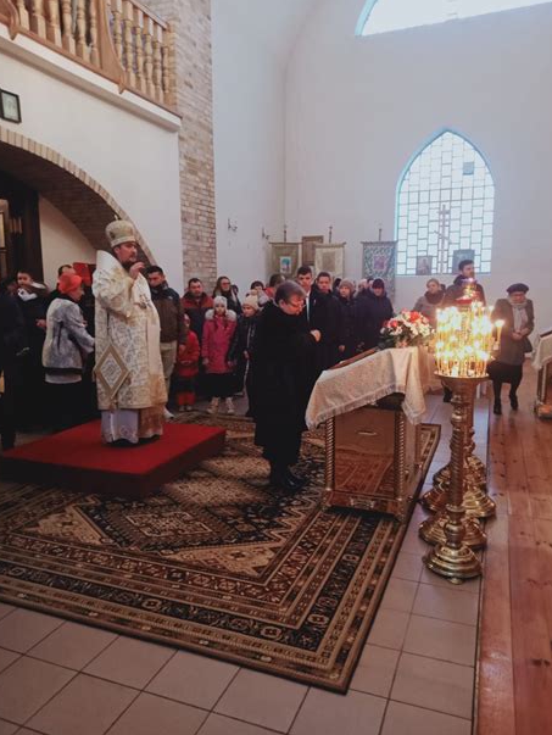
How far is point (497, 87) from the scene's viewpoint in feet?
38.5

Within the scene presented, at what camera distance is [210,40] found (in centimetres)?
898

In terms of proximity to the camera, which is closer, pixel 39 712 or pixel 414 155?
pixel 39 712

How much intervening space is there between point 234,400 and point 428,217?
7711 mm

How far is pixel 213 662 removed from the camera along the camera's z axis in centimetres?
234

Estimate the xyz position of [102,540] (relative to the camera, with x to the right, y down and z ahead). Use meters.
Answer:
(-1.06, 1.06, 3.42)

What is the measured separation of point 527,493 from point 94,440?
3.51 metres

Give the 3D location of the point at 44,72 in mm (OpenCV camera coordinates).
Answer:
(-2476, -3154, 5913)

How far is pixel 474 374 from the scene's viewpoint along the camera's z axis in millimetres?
2909

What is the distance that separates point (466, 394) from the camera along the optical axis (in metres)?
2.97

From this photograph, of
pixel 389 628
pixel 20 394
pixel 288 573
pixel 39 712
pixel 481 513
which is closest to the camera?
pixel 39 712

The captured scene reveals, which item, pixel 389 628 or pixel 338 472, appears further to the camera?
pixel 338 472

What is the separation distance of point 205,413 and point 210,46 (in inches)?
244

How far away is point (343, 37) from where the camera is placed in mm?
12668

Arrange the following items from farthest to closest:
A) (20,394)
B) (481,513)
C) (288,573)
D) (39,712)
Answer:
1. (20,394)
2. (481,513)
3. (288,573)
4. (39,712)

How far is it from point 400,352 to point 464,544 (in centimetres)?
119

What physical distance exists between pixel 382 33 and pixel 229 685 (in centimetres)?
1366

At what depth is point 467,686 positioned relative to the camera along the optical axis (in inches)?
86.2

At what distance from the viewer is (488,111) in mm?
11889

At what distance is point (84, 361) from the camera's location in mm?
5778

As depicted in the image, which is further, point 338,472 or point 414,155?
point 414,155

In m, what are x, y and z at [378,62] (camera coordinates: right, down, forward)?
(2.31, -6.89, 12.54)

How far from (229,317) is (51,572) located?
4.07m
